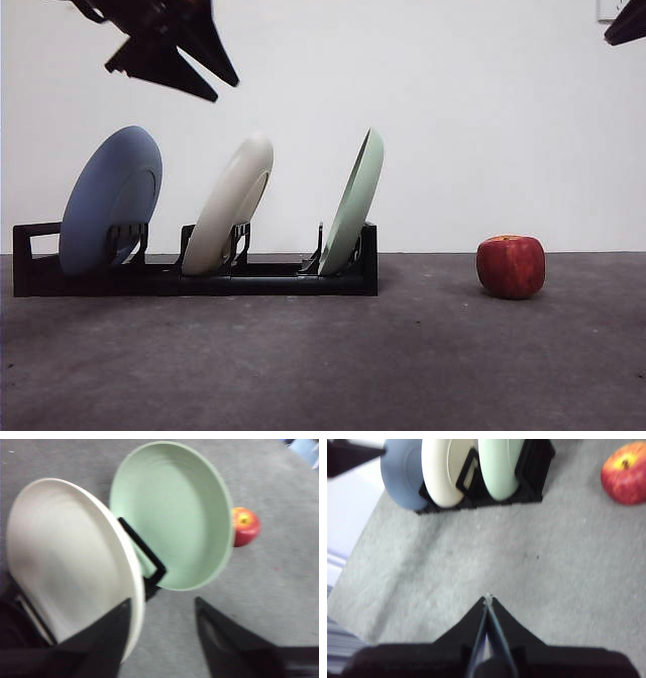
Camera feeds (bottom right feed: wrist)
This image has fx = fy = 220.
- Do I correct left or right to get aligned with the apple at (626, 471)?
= right
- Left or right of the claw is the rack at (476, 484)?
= left
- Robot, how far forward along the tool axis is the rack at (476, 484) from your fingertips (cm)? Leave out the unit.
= 44.1
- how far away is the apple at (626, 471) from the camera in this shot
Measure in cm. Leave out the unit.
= 27.6
